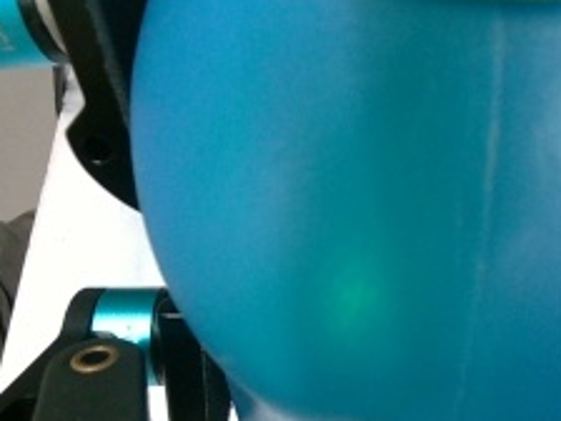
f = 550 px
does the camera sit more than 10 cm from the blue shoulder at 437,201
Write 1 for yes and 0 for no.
0

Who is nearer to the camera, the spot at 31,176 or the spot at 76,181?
the spot at 76,181

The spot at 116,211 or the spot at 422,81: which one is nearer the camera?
the spot at 422,81

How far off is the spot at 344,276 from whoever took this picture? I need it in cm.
4.6 cm

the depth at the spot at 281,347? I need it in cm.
4.9 cm

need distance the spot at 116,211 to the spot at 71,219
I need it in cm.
3.1 cm

